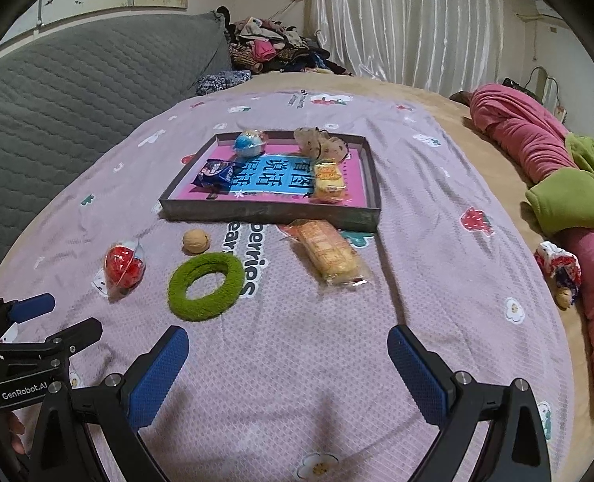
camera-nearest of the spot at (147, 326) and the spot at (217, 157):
The spot at (147, 326)
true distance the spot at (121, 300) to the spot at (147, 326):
2.3 in
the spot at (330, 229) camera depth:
10.0 in
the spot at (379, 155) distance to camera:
16.6 in
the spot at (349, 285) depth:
8.8 in
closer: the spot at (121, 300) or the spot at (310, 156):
The spot at (121, 300)
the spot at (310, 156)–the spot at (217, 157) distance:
7.2 in
